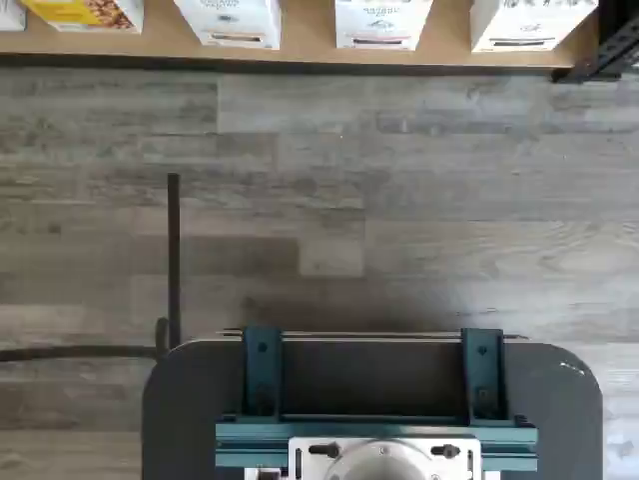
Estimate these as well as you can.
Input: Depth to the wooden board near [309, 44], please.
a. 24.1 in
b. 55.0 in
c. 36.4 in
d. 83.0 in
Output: c
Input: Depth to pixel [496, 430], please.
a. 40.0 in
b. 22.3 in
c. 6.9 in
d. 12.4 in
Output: b
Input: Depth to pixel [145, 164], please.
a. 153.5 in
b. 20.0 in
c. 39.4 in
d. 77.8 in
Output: c
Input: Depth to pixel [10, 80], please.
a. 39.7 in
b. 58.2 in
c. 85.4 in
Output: a
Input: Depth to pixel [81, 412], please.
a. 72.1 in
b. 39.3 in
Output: b
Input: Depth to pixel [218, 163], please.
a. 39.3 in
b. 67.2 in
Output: a
